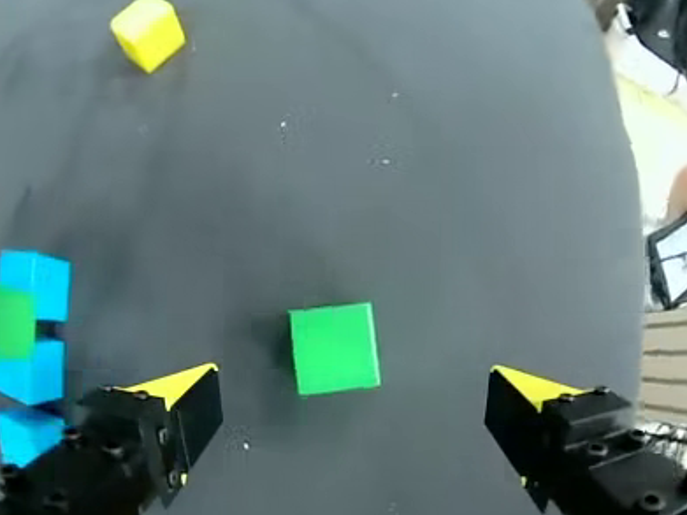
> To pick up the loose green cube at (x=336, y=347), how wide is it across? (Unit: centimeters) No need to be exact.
3 centimeters
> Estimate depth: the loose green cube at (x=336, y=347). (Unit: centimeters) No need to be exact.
13 centimeters
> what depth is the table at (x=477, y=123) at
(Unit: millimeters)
188 millimeters
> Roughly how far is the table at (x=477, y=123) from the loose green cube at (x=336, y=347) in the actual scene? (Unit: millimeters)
140 millimeters
